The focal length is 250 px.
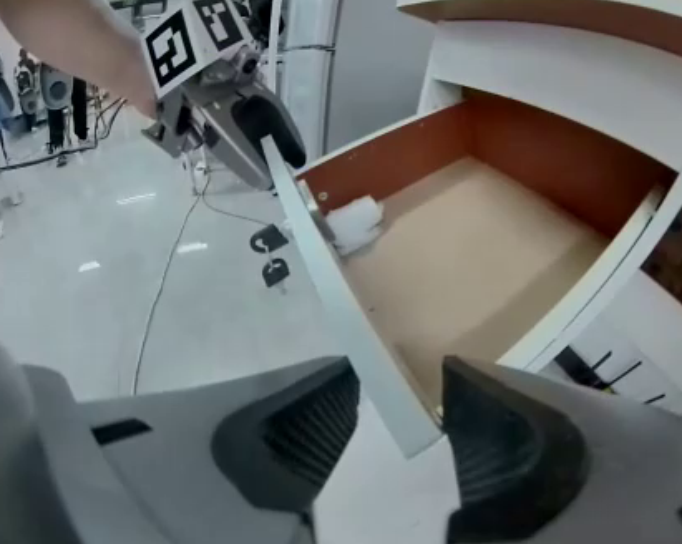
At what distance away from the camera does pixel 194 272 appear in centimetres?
90.0

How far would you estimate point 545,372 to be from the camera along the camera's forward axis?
1.939 ft

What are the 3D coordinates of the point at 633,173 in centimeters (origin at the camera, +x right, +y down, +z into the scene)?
(26.3, -8.2, 11.8)

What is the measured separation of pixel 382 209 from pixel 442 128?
0.496 ft

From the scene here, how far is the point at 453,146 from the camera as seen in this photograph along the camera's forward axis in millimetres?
326

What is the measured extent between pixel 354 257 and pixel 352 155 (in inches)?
5.23

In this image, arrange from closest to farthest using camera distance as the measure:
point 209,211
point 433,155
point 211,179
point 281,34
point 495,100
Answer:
point 495,100 → point 433,155 → point 281,34 → point 209,211 → point 211,179

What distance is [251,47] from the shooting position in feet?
0.650

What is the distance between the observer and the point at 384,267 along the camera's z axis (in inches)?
11.87

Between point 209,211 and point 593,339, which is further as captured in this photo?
point 209,211

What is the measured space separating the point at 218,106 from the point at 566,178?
1.255 ft

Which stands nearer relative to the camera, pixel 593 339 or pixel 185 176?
pixel 593 339

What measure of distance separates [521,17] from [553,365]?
2.911 feet

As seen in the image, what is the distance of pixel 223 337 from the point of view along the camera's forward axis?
2.401ft

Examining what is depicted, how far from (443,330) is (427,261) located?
0.289ft

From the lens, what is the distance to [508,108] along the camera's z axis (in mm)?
228

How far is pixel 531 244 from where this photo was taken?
231mm

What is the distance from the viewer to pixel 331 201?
0.331m

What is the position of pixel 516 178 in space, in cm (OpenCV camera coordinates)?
(24.6, -13.0, 27.8)

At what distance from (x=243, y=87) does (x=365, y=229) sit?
220 millimetres

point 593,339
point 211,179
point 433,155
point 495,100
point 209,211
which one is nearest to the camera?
point 495,100

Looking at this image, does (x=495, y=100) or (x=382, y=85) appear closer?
(x=495, y=100)

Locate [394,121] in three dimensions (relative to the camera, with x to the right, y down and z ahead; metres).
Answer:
(0.155, -0.485, 0.703)
